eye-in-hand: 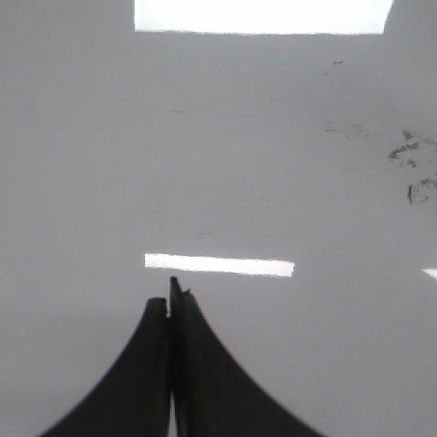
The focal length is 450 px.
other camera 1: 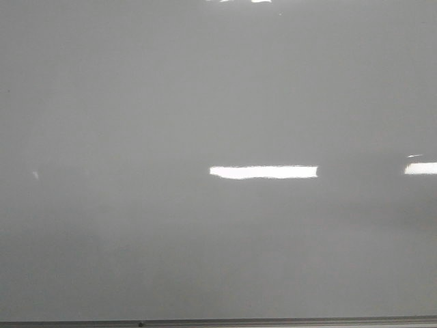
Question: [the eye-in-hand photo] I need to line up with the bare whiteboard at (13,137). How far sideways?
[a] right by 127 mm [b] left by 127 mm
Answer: b

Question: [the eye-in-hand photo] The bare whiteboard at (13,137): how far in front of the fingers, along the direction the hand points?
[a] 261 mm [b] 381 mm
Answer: a

